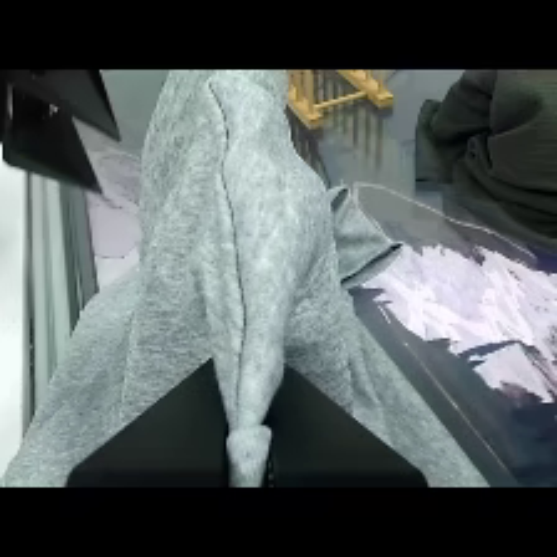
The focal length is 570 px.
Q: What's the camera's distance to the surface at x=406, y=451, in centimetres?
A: Approx. 40.6 cm
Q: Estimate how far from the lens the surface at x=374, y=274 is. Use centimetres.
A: Approx. 58.1 cm
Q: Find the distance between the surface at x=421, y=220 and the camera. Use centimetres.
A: Approx. 64.6 cm
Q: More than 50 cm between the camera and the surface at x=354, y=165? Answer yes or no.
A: Yes
